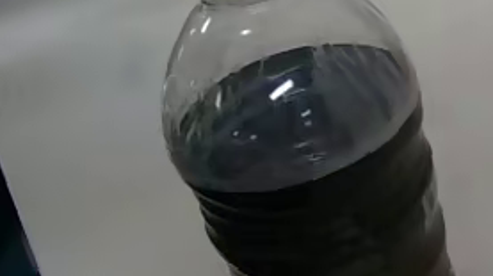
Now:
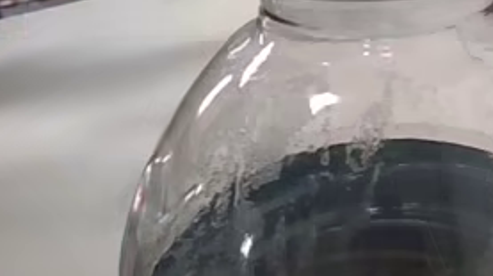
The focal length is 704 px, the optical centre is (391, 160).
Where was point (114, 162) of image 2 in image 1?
[110, 44]
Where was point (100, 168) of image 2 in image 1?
[98, 50]
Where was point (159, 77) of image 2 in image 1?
out of view
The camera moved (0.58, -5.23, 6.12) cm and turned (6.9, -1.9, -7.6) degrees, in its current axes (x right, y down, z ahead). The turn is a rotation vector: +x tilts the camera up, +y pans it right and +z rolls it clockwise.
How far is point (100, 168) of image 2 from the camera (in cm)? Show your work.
In image 1: (98, 50)
Lens distortion: small
With the camera's turn undone = (98, 50) rotated by (-6.9, 1.9, 7.6) degrees = (140, 101)
Disparity in y = 101 − 168 = -67 px
Pixels from centre = 101 − 160 = -59 px
Depth = (focal length × move down − pixels from centre × move ahead) ÷ disparity = (704 × (-5.23) − (-59) × 6.12) ÷ (-67) = (-3681.92 − (-361.08)) ÷ (-67) = -3320.84 ÷ (-67) = 49.6 cm
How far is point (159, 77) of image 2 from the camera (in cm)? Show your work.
In image 1: out of view, so can't triangulate
Depth ≈ 62.4 cm
